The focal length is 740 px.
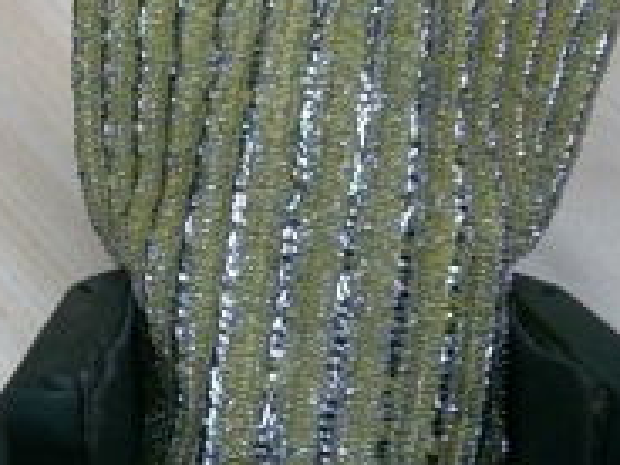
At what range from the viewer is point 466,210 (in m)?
0.081

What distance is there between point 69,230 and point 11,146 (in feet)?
0.088

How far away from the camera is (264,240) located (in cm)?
8.0

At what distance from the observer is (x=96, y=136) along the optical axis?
92 millimetres

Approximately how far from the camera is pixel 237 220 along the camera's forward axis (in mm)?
81

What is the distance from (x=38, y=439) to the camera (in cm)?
6.8

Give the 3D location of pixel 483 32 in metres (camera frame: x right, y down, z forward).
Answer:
(0.018, -0.021, 0.081)

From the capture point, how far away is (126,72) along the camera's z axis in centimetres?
8.6

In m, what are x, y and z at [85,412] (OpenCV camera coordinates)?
(-0.022, 0.018, 0.069)

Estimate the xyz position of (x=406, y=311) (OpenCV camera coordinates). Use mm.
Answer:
(10, 9, 80)

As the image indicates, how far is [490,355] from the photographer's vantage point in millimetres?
85

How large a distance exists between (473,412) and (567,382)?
1.2 cm

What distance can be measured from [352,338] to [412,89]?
0.027m

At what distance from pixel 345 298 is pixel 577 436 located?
0.088 feet

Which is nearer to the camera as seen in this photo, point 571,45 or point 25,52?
point 571,45

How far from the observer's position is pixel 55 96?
0.597ft

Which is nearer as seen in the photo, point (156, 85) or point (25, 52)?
point (156, 85)

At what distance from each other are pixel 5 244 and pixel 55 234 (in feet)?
0.041

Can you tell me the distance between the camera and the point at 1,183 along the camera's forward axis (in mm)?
175

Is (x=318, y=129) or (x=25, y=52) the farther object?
(x=25, y=52)
